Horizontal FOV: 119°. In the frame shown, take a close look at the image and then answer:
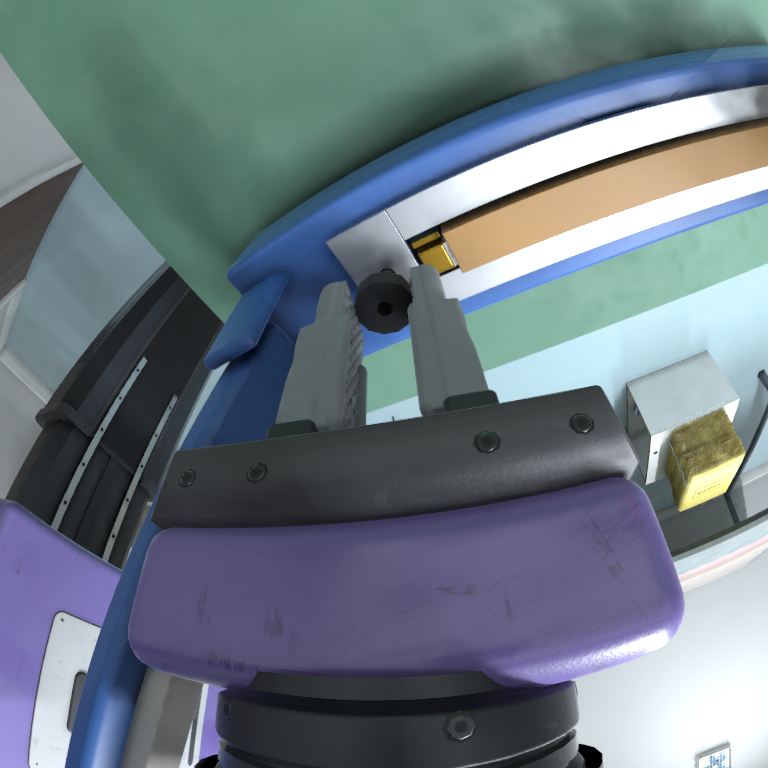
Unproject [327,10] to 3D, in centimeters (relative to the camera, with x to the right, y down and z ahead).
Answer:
(-2.9, -18.9, 11.8)

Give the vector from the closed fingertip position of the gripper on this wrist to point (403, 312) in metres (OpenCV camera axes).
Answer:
(0.008, 0.005, -0.002)

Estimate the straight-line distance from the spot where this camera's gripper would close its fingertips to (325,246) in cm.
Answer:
4.1

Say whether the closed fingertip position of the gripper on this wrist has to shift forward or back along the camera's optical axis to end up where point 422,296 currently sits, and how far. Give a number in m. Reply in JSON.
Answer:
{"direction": "back", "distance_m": 0.030}

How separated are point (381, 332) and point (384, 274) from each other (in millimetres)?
25

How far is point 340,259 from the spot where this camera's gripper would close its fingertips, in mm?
31

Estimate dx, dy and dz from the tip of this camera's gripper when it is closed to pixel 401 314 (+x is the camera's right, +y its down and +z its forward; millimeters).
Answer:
(7, 5, -2)

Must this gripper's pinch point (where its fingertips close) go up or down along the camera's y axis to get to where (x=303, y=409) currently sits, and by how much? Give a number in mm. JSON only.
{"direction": "down", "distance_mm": 40}

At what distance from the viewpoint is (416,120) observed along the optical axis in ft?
0.54

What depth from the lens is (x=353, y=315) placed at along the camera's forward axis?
144mm

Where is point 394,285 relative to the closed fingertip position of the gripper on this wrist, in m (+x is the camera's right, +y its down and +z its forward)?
(0.004, -0.004, -0.011)

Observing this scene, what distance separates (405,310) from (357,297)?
2.0cm

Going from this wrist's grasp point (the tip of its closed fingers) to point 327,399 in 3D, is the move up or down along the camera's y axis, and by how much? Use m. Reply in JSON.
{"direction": "down", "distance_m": 0.037}

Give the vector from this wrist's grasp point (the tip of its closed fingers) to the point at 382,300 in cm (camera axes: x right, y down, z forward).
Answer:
(-0.1, 0.0, -0.6)

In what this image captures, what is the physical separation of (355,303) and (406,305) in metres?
0.02

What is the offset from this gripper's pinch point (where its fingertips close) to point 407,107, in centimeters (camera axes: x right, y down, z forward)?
(1.2, -11.3, 0.9)

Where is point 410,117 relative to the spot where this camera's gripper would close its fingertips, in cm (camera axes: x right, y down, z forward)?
(1.4, -10.9, 1.3)

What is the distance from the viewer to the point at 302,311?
0.19m

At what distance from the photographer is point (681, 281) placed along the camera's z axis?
0.21m

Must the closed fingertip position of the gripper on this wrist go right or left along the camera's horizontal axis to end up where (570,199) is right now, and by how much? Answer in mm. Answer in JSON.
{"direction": "right", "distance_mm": 74}
